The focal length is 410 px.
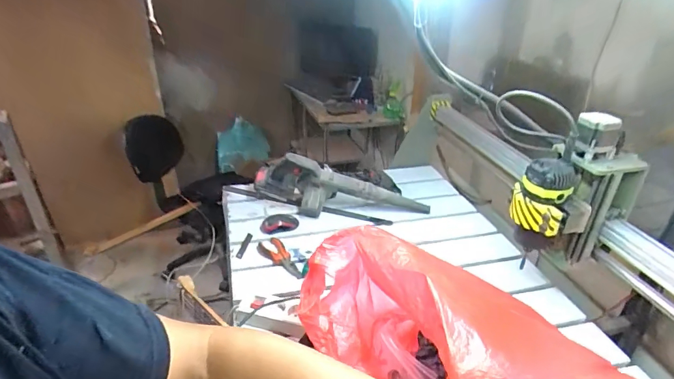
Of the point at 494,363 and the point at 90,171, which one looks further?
the point at 90,171

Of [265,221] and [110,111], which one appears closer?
[265,221]

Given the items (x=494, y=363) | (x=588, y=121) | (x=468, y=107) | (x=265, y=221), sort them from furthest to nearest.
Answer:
(x=468, y=107)
(x=265, y=221)
(x=588, y=121)
(x=494, y=363)

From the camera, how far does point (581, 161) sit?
72.2 cm

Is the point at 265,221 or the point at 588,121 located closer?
the point at 588,121

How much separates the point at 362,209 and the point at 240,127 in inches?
46.23

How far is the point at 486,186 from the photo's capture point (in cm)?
133.3

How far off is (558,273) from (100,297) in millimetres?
1083

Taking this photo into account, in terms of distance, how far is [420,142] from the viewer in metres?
1.507

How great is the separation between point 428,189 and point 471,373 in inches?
33.89

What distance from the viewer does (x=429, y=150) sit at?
1.492 meters

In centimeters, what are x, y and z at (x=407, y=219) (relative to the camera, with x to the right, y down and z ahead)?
(18.9, 8.0, 111.5)

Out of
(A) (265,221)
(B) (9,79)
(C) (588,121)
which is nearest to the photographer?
(C) (588,121)

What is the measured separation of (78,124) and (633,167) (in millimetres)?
1995

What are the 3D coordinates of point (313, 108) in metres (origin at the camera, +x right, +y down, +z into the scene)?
(-0.113, -0.386, 1.965)

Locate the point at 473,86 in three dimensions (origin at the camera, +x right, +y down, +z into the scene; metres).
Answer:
(0.273, -0.206, 0.824)

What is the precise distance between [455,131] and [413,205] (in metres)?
0.300

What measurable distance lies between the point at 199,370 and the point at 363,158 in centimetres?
192.7

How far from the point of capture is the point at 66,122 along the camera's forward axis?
5.924 feet

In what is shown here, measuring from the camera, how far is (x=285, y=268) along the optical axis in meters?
0.922

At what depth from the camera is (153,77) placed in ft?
6.033

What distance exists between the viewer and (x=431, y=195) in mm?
1281

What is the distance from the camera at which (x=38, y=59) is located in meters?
1.745
